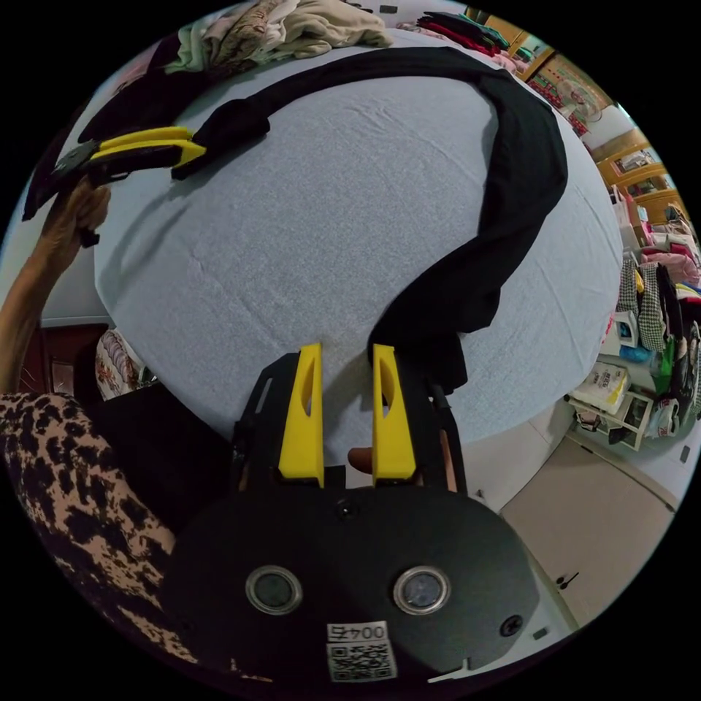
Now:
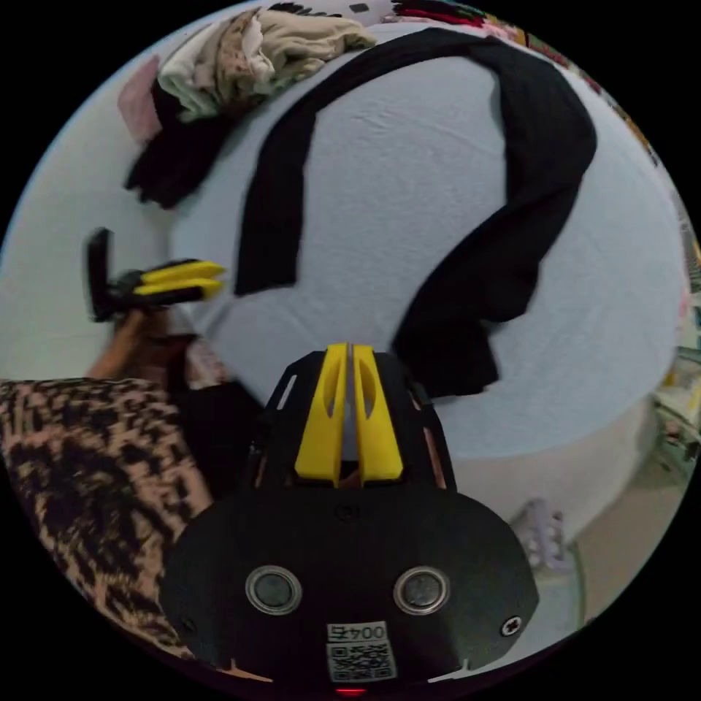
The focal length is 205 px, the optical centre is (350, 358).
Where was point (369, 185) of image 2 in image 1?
[355, 181]
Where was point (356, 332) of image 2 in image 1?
[324, 332]
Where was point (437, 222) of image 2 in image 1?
[418, 234]
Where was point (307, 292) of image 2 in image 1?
[268, 283]
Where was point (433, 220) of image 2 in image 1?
[414, 232]
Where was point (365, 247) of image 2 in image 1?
[343, 243]
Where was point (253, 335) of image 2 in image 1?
[192, 328]
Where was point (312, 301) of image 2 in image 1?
[273, 293]
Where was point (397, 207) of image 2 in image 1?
[382, 210]
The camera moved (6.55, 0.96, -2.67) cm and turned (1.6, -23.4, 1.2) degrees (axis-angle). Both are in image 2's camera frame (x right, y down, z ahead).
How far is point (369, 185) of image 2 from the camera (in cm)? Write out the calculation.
Match in image 1: (355, 181)
Lens distortion: too large to triangulate
Estimated depth ≈ 23.9 cm
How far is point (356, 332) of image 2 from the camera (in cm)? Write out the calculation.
Match in image 1: (324, 332)
Lens distortion: small
With the camera's turn undone = (324, 332) rotated by (-1.6, 23.4, -1.2) degrees = (409, 337)
Shift in x = 409 − 356 = 53 px
Pixels from centre = 409 − 350 = 59 px
Depth = (focal length × move right − pixels from centre × move ahead) ÷ shift = (205 × 6.55 − 59 × (-2.67)) ÷ 53 = (1342.75 − (-157.53)) ÷ 53 = 1500.28 ÷ 53 = 28.3 cm
